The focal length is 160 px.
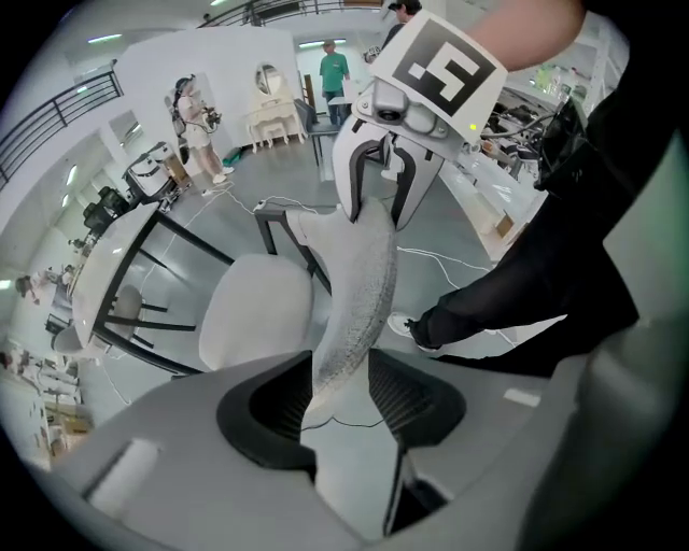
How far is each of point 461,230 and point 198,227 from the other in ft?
9.120

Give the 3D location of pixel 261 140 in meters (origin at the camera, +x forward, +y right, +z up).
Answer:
(2.590, -1.573, 2.743)

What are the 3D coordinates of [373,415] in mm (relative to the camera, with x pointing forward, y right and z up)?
(662, 183, -739)

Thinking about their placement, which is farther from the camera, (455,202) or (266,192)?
(266,192)

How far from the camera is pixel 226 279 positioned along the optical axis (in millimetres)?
567

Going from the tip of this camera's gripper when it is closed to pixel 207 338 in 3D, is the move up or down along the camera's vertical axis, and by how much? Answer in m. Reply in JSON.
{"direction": "down", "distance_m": 0.188}

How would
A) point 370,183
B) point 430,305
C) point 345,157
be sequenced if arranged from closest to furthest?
point 345,157 < point 430,305 < point 370,183

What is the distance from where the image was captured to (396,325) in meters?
0.854

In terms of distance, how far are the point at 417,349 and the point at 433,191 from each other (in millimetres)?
1605

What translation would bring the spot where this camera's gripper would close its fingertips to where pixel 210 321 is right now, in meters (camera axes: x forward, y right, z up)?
(0.393, -0.485, -0.128)

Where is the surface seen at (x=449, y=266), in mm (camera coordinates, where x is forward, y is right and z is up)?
(1026, 805, 48)

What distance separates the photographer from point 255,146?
2564 millimetres

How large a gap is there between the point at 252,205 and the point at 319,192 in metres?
0.765

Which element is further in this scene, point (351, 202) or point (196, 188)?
point (196, 188)

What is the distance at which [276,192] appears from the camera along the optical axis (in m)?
1.694

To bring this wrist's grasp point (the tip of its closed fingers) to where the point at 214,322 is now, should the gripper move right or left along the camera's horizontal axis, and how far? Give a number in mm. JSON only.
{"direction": "left", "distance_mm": 461}

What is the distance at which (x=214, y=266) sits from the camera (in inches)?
48.39

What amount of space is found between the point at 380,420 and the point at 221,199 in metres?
2.745

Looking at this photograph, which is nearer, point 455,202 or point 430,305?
point 430,305

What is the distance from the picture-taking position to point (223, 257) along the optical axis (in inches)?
31.83

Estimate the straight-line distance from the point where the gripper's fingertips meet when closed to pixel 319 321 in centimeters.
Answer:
86.9

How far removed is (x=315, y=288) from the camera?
1.047 meters

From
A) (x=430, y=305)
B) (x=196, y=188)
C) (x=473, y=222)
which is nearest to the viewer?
(x=430, y=305)

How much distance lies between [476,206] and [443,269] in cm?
94.4

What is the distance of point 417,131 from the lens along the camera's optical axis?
110mm

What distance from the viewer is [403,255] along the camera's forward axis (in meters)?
1.106

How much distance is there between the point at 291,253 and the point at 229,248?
64.6 centimetres
